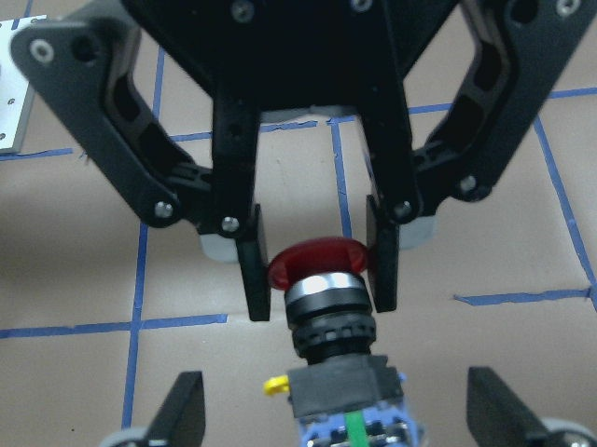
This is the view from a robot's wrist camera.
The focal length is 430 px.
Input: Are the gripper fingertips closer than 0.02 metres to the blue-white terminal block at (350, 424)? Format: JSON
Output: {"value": false}
